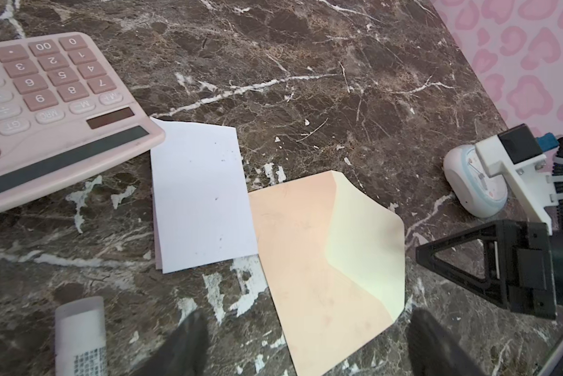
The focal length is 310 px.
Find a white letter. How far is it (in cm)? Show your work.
Pixel: (198, 190)
Endpoints: (200, 123), (207, 264)
Span in the image = sqrt((207 - 200)^2 + (264 - 123)^2) = 141 px
Physical span ≈ 12.4 cm
Depth = focal length * physical span / span in the image = 310 * 12.4 / 141 = 27.3 cm
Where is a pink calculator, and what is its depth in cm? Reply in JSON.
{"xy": [22, 115], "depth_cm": 22.2}
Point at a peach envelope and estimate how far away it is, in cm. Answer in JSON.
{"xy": [307, 286], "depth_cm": 28.7}
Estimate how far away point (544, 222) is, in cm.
24.8
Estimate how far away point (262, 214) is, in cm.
29.8
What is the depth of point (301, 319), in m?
0.272
